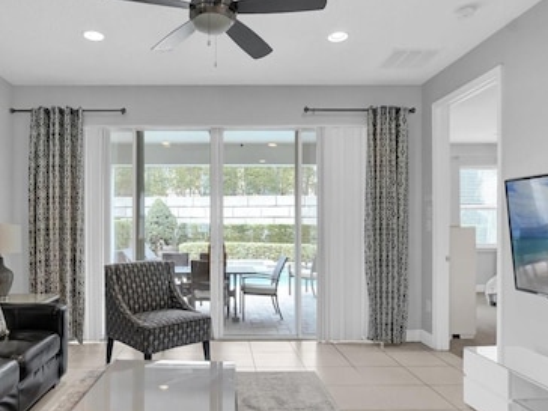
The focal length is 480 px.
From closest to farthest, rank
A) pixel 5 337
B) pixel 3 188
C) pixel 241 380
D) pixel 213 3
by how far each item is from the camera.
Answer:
1. pixel 213 3
2. pixel 5 337
3. pixel 241 380
4. pixel 3 188

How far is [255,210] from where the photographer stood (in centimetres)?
528

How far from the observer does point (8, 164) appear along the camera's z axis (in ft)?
15.6

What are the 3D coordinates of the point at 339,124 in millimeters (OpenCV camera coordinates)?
(676, -865, 5296)

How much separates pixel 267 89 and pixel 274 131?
46cm

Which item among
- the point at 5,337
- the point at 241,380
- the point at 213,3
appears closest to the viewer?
the point at 213,3

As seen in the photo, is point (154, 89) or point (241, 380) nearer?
point (241, 380)

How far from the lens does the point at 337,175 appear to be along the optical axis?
208 inches

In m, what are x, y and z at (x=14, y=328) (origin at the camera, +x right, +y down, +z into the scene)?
(-1.94, 0.92, 3.31)

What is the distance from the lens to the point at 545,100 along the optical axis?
11.1ft

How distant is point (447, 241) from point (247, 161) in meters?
2.22

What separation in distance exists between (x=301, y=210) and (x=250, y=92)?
139 cm

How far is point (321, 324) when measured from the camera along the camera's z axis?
17.1 ft

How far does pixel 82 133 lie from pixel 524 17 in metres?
4.00

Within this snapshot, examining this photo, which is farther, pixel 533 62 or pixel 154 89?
pixel 154 89

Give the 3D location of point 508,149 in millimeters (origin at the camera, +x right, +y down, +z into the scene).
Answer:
(1691, -399, 3760)

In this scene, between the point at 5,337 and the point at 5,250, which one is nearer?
the point at 5,337

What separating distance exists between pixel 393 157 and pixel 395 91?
74 centimetres

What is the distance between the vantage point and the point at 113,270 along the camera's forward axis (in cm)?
406

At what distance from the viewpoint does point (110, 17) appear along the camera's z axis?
3358 millimetres

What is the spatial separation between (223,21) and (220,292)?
324 centimetres

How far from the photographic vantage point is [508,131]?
12.4 feet

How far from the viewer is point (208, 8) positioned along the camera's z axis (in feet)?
8.07
